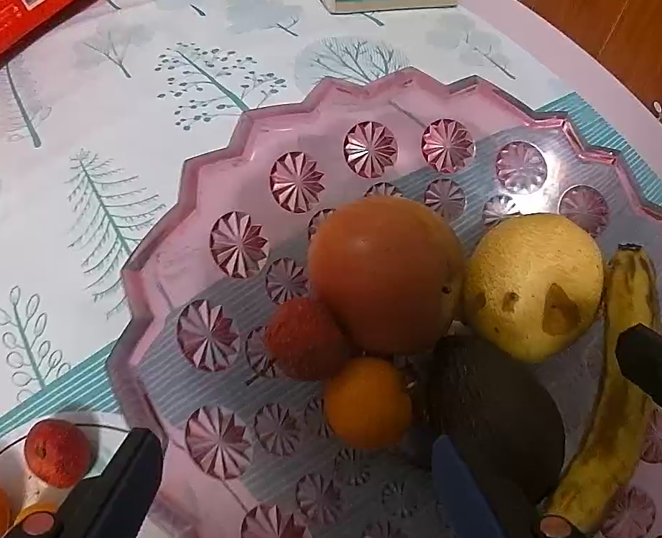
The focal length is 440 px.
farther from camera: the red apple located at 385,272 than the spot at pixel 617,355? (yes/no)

yes

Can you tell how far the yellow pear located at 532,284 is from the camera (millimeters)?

171 millimeters

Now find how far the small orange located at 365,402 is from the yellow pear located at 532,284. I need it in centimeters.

8.5 centimeters

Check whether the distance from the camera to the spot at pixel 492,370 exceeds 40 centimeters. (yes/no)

no

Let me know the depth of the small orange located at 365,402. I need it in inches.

6.6 inches

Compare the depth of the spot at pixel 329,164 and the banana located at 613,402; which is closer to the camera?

the banana located at 613,402

